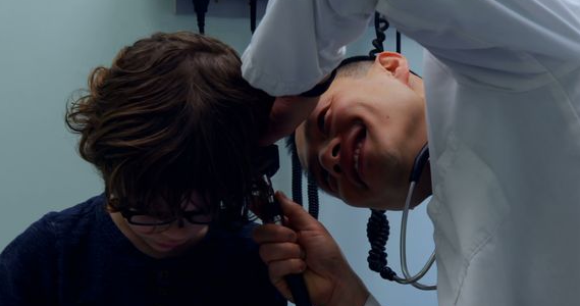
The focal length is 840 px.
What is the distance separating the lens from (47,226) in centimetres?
135

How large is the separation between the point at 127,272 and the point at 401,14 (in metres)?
0.69

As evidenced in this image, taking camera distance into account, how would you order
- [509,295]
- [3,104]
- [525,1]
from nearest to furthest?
[525,1] → [509,295] → [3,104]

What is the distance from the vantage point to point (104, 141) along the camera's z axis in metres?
1.14

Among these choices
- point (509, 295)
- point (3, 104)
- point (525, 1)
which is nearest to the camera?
point (525, 1)

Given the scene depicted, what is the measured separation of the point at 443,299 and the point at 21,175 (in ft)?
4.17

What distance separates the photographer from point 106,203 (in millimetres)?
1299

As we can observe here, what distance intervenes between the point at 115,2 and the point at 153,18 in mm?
95

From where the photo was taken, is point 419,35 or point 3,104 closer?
point 419,35

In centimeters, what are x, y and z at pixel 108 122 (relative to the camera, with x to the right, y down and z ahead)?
(-24, -4, 114)

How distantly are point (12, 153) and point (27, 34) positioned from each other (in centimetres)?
28

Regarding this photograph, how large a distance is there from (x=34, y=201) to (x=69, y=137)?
17 cm

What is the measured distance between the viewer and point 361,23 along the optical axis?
905 mm

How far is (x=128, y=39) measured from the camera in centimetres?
209

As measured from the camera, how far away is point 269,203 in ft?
4.09

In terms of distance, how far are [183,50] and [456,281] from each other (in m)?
0.48

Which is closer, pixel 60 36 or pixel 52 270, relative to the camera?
pixel 52 270

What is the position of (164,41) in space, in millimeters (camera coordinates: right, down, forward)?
(-174, -156, 1205)

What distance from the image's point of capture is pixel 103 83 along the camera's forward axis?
3.94 feet

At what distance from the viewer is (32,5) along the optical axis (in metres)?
2.02

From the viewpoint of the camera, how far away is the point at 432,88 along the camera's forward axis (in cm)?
108

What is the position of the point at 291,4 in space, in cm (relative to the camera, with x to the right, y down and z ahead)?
(0, -15, 85)
